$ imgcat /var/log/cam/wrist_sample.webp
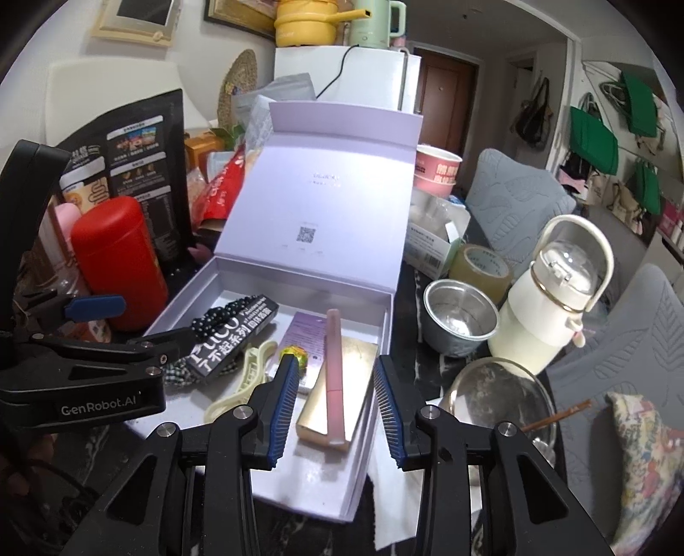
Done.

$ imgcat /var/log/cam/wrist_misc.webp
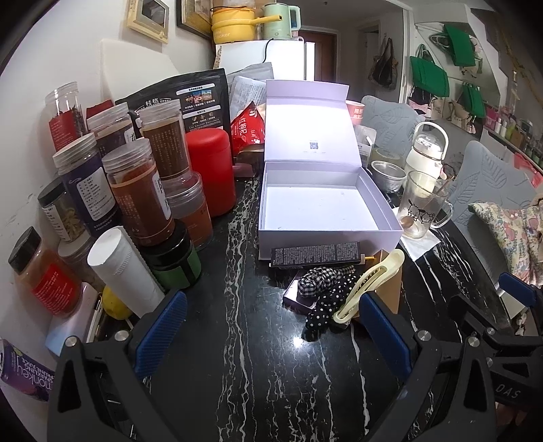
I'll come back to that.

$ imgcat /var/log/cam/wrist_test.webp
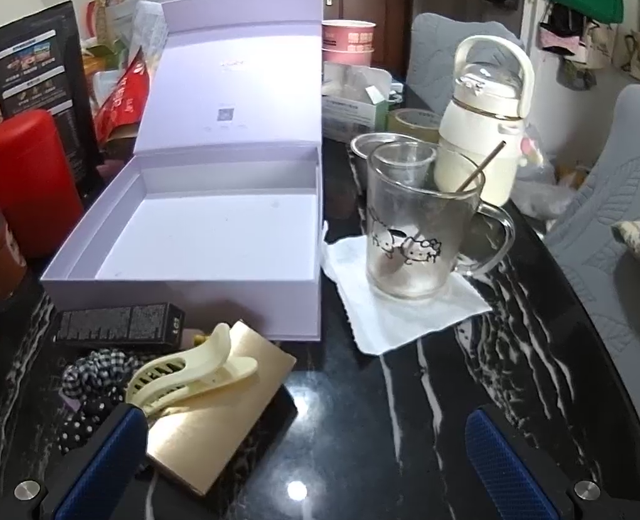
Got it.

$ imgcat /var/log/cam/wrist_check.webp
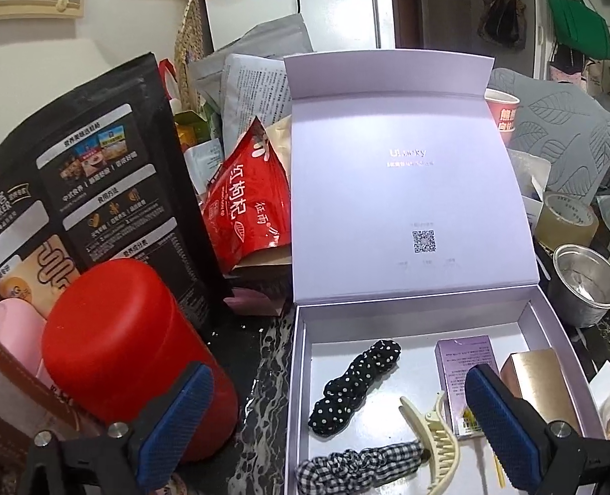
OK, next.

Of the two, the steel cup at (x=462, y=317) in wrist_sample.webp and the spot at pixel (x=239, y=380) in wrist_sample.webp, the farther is the steel cup at (x=462, y=317) in wrist_sample.webp.
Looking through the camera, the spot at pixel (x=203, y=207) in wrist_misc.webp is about 12in away.
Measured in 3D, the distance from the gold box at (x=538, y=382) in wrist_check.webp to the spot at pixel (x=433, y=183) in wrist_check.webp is 8in.
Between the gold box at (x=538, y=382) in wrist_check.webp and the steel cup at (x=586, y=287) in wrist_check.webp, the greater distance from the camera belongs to the steel cup.
